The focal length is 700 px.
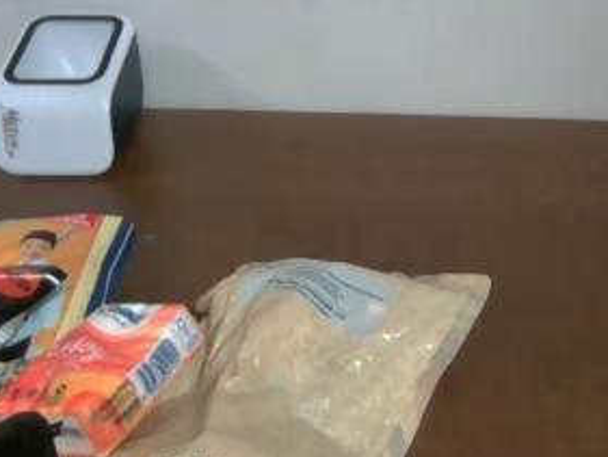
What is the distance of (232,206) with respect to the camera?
49.4 cm

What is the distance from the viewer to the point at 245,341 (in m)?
0.320

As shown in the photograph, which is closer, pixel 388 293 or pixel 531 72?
pixel 388 293

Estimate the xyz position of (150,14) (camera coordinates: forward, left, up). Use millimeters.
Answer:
(609, 128, 182)

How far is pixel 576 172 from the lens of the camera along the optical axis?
1.686 ft

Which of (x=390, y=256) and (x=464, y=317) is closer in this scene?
(x=464, y=317)

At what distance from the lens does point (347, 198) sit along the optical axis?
0.496m

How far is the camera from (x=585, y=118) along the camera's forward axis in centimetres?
60.0

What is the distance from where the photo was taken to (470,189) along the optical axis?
50.1cm

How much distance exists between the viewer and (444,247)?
0.436 m

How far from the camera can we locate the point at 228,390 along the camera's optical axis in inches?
11.71

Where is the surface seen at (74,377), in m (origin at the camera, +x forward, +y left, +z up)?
(0.294, 0.089, -0.059)

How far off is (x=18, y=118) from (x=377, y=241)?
0.269 metres

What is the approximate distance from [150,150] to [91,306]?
22.7 cm

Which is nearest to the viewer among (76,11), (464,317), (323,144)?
(464,317)

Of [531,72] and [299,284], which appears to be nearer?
[299,284]

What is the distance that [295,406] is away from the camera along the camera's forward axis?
307 mm

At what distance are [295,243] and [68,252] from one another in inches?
5.25

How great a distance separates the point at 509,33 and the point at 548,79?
0.181 ft

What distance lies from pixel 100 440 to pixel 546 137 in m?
0.429

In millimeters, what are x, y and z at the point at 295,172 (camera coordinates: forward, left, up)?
(531, 5, 42)

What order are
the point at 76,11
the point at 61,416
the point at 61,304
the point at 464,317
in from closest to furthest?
1. the point at 61,416
2. the point at 464,317
3. the point at 61,304
4. the point at 76,11

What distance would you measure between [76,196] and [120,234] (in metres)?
0.119
